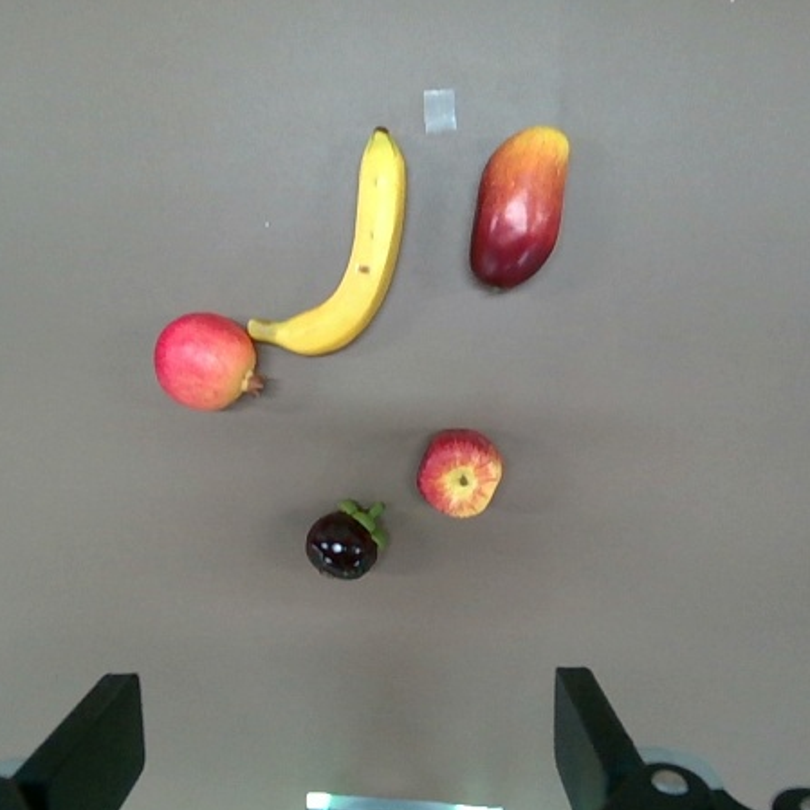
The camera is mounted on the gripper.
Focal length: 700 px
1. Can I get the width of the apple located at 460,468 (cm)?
Roughly 6.2 cm.
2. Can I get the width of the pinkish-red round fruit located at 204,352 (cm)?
Roughly 7.6 cm.
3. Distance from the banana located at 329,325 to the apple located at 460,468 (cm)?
About 15.2 cm, straight-line.
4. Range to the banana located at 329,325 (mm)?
The camera is 553 mm from the banana located at 329,325.
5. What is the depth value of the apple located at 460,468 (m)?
Depth: 0.544 m.
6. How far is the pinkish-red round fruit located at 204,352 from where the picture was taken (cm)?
52.9 cm, roughly.
